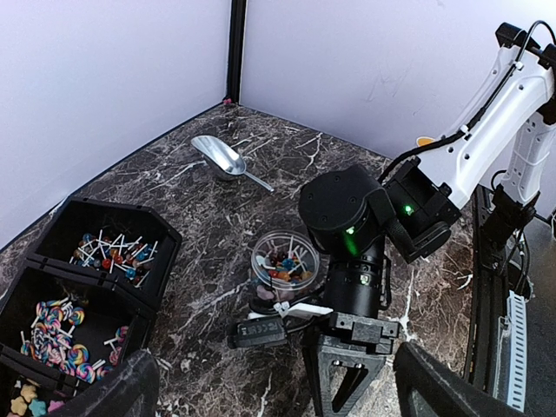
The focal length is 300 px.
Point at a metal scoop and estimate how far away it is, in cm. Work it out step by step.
Pixel: (227, 162)
Opposite edges: (220, 178), (241, 156)
Size in the image = √((241 − 220)² + (178 − 156)²) = 30 px
True size ≈ 5.5 cm
Distance from the camera = focal length × true size ÷ size in the image = 300 × 5.5 ÷ 30 = 55.0 cm
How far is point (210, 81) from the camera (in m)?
0.762
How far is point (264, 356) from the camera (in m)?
0.321
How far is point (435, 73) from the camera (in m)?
0.564
